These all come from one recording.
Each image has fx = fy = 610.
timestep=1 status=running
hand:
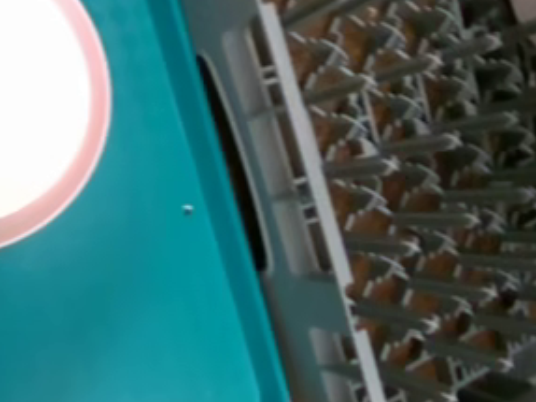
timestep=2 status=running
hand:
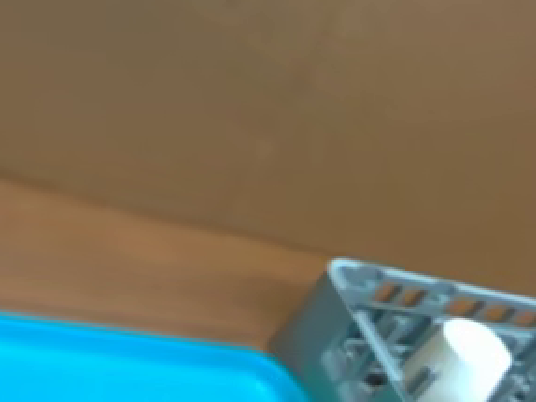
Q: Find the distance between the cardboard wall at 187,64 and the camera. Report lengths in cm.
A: 57.0 cm
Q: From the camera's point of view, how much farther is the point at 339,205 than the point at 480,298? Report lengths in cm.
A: 9.7 cm
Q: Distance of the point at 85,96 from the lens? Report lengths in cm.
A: 55.8 cm
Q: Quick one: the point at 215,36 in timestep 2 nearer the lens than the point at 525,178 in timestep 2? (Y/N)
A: Y
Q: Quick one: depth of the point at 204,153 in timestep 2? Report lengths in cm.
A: 62.9 cm
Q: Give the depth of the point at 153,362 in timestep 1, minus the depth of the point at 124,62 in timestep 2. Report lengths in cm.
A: -15.5 cm
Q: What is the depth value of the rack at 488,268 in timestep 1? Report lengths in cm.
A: 48.6 cm
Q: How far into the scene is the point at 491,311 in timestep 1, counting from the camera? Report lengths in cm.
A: 51.9 cm
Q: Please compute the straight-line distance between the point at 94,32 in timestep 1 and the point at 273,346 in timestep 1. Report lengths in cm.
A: 23.6 cm
